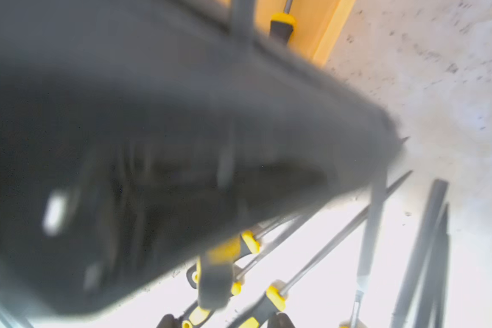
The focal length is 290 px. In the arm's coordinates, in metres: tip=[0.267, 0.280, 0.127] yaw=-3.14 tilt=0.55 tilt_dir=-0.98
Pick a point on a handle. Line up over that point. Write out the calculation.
Handle: at (247, 323)
Spot straight below the gripper: (280, 225)
Offset right in the picture ~ -0.023 m
Offset up in the picture ~ -0.069 m
Picture right, in the arm's axes = (cos(yaw), sin(yaw)) = (cos(-3.14), sin(-3.14)) = (-1.000, -0.002)
Picture up, in the arm's axes = (-sin(yaw), cos(yaw)) = (0.002, -1.000)
Move = offset right * picture right + offset up * picture up = -0.023 * (-1.000, -0.002) + (-0.069) * (0.002, -1.000) = (0.023, 0.069) m
Goal = tip + move = (0.267, 0.280) + (0.023, 0.069) = (0.290, 0.349) m
Distance to move = sqrt(0.023**2 + 0.069**2) = 0.073 m
Lined up before the move (within 0.02 m)? 0.073 >= 0.02, so no
